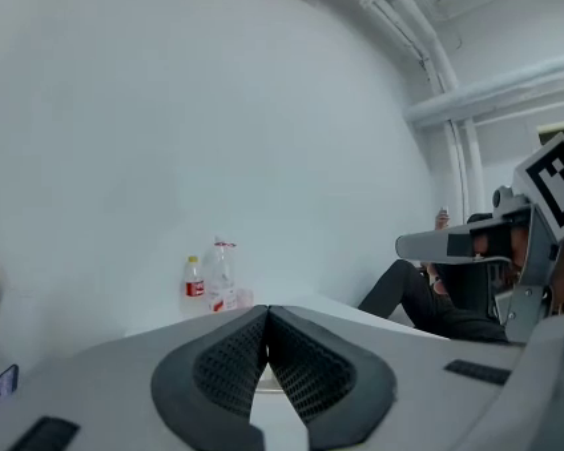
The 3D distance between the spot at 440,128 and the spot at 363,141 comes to 146.7 centimetres.
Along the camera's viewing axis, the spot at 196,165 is 63.2 centimetres out.
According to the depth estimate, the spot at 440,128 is 177.1 centimetres from the camera.
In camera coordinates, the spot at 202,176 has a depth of 64.6 centimetres.
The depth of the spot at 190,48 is 58.8 centimetres.
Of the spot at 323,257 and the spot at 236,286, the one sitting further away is the spot at 323,257.
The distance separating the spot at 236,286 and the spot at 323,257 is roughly 45.1 centimetres.
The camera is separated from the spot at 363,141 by 118.4 centimetres.
